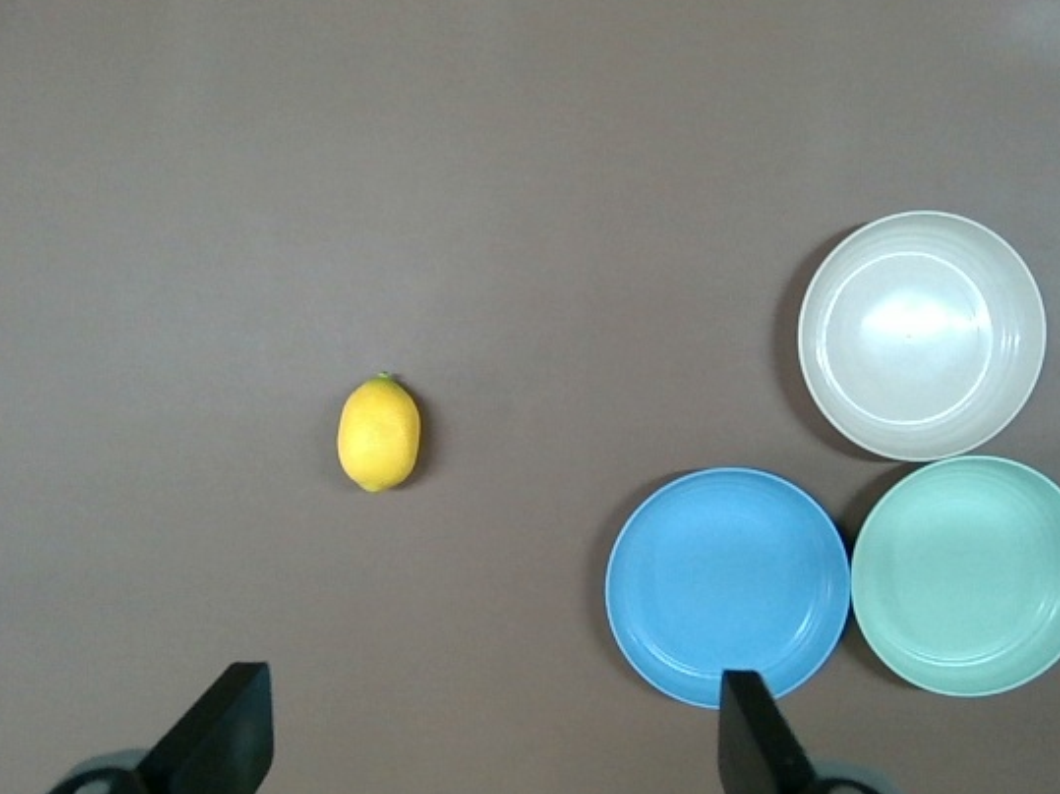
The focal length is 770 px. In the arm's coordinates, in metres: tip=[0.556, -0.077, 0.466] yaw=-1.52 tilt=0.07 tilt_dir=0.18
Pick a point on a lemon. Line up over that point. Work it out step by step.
Lemon: pixel (378, 429)
Going straight down, the gripper lands at: (539, 482)
Gap right in the image ~ -0.118 m
Gap up in the image ~ 0.049 m
Image right, in the arm's axes = (cos(yaw), sin(yaw)) = (cos(-1.52), sin(-1.52)) = (0.051, -0.999)
Image up, in the arm's axes = (-sin(yaw), cos(yaw)) = (0.999, 0.051)
Move = gap right * image right + gap up * image up = -0.118 * (0.051, -0.999) + 0.049 * (0.999, 0.051) = (0.043, 0.120) m
Goal = tip + move = (0.556, -0.077) + (0.043, 0.120) = (0.599, 0.043) m
Distance to move = sqrt(0.043**2 + 0.120**2) = 0.127 m
Lined up before the move (within 0.02 m)? 0.127 >= 0.02, so no
